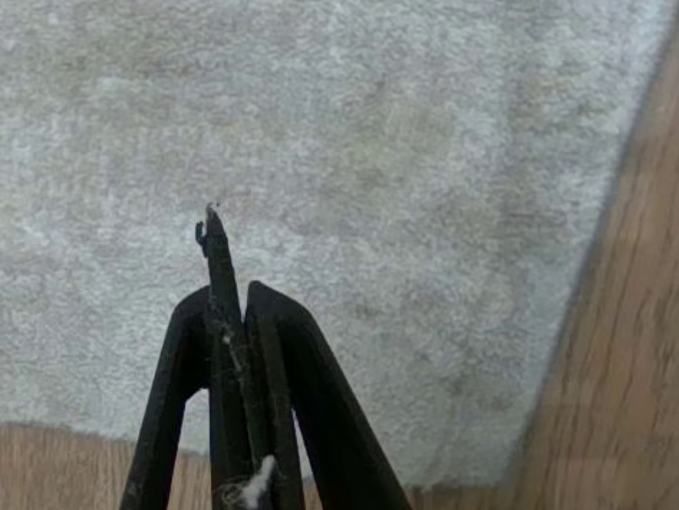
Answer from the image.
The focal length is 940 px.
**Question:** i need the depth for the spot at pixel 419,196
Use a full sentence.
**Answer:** Seen from the camera, the spot at pixel 419,196 lies at a depth of 475 mm.

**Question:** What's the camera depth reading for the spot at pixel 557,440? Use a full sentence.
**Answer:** The camera sees the spot at pixel 557,440 at a depth of 543 mm.

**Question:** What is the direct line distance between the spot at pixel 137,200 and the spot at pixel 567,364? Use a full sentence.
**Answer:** The segment joining the spot at pixel 137,200 and the spot at pixel 567,364 has a length of 246 mm.

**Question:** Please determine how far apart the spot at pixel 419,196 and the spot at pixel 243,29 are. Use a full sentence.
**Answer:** A straight line from the spot at pixel 419,196 to the spot at pixel 243,29 would be 116 mm long.

